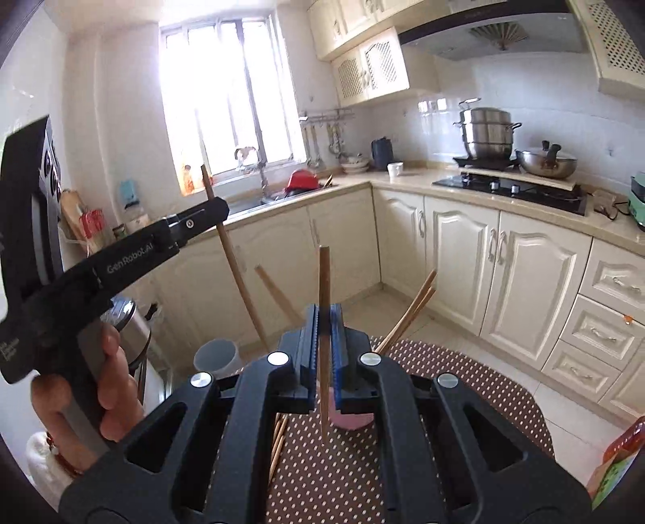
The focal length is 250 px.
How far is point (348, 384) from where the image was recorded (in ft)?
0.24

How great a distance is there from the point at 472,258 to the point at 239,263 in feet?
3.60

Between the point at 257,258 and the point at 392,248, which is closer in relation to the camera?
the point at 257,258

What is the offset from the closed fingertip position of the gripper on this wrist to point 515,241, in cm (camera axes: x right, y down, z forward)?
(72.9, -6.4, 61.4)

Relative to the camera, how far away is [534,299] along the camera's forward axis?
28.02 inches

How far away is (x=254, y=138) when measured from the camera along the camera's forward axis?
1.66m

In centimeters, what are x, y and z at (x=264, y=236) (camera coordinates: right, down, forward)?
(-29.3, -6.2, 120.7)

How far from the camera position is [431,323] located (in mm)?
1310

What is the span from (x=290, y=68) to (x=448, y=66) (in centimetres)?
113.8

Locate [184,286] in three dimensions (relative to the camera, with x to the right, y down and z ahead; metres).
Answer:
(-0.681, 0.182, 1.066)

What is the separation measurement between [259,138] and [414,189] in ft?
3.82

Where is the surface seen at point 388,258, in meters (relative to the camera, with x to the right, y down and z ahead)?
(0.409, 0.063, 1.544)

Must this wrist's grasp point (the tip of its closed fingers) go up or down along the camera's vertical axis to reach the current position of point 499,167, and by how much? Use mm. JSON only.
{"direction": "up", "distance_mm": 399}

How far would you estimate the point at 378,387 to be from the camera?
0.07m

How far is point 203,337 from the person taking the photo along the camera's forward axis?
1184mm

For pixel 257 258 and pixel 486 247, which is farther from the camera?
pixel 257 258

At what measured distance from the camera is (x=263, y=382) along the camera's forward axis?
6.5cm

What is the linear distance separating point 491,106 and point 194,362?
2112mm

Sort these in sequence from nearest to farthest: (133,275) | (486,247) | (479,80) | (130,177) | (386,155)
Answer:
(133,275) < (486,247) < (479,80) < (130,177) < (386,155)

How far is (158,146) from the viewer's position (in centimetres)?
124.1

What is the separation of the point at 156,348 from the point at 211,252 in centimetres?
53.0

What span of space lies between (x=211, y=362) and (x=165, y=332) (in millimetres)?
292

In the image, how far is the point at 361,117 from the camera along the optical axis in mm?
1875

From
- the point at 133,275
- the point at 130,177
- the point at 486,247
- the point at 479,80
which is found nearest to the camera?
the point at 133,275

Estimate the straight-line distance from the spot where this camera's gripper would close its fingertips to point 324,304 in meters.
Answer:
0.02

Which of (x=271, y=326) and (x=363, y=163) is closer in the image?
(x=271, y=326)

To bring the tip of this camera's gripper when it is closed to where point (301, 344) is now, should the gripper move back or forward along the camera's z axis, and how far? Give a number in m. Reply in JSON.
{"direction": "back", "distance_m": 0.038}
